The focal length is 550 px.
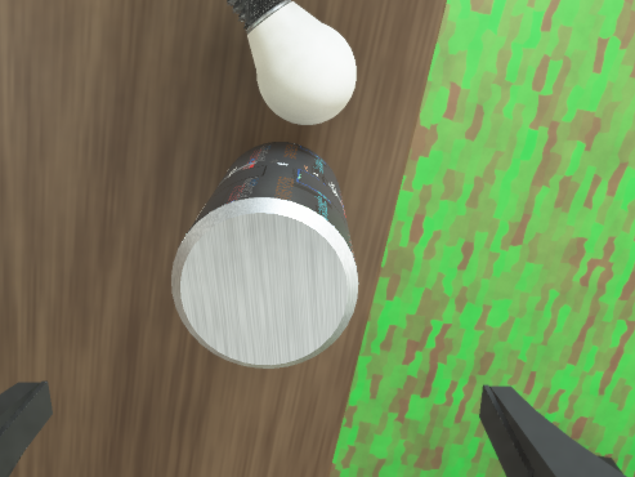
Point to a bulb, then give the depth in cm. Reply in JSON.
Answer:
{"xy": [289, 45], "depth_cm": 23.9}

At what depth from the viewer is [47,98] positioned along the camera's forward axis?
0.939ft

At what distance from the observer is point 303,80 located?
0.240 m

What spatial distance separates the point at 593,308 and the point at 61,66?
47.77 inches

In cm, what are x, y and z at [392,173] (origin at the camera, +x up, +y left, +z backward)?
(3.6, -4.1, -30.2)

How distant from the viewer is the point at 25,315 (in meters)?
0.327

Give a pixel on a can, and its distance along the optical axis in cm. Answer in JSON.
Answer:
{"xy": [268, 261], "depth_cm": 18.7}

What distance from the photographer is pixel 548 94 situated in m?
1.056

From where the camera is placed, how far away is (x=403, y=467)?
4.420ft

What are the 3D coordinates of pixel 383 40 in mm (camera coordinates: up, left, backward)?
(100, -33, -279)

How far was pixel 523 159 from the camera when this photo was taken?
1097 millimetres

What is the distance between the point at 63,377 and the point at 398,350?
0.973 m

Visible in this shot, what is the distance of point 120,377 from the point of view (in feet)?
1.122

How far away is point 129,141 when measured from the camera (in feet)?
0.965

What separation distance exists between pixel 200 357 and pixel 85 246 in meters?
0.094

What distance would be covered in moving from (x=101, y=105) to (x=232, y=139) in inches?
2.74
